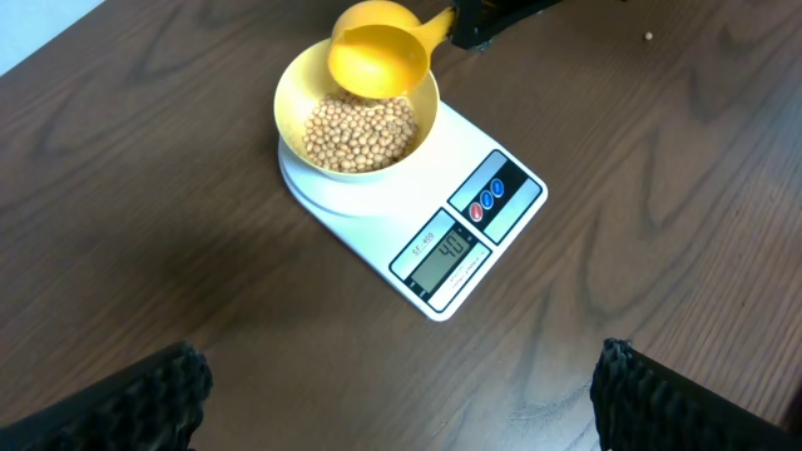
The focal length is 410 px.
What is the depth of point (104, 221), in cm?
34.8
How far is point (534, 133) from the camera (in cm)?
38.3
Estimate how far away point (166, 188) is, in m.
0.36
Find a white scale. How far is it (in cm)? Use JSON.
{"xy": [430, 223], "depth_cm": 32.9}
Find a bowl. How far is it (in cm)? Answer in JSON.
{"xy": [307, 82], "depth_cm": 31.9}
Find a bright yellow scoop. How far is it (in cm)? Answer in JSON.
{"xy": [382, 43], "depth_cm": 25.3}
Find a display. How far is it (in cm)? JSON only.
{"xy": [444, 257], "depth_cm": 32.4}
